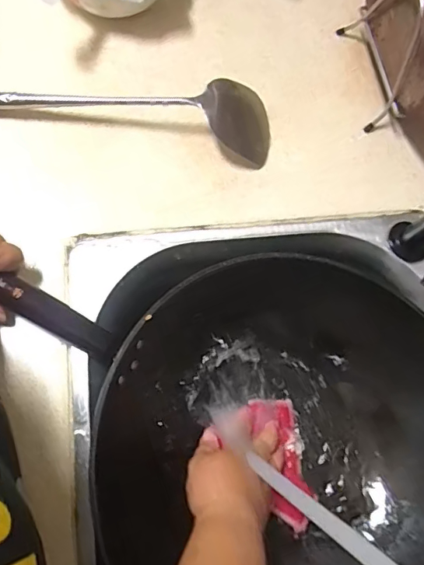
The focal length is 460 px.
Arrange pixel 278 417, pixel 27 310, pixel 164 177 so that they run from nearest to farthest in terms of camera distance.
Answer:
pixel 27 310 < pixel 164 177 < pixel 278 417

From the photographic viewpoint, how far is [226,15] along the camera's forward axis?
0.59 meters

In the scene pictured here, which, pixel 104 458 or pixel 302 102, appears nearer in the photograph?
pixel 104 458

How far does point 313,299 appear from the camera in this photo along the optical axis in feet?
1.69

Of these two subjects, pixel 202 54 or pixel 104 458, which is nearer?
pixel 104 458

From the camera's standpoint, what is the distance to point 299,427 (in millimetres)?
559

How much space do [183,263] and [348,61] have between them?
0.36 m

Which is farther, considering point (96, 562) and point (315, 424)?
point (315, 424)

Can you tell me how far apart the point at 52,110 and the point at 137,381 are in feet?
1.02

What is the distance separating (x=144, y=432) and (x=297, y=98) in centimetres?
42.7

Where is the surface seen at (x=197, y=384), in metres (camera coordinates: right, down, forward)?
(-0.018, 0.108, 0.525)

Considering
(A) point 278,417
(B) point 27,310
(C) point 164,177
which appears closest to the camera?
(B) point 27,310

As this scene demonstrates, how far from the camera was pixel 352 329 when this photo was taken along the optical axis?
0.53 metres

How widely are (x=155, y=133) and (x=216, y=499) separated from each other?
36.9cm

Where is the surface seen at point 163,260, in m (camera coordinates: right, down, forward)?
(-0.053, -0.025, 0.488)

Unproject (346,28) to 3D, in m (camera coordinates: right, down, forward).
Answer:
(0.181, -0.345, 0.604)

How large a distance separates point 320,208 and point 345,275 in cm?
8.6

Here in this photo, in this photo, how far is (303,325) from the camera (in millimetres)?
534

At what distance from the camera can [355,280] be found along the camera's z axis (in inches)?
19.48

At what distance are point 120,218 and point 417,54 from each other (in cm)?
36.3

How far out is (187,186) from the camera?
0.50 metres

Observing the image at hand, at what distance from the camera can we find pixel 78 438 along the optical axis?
1.384 ft

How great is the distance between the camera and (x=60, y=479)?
41.1 centimetres
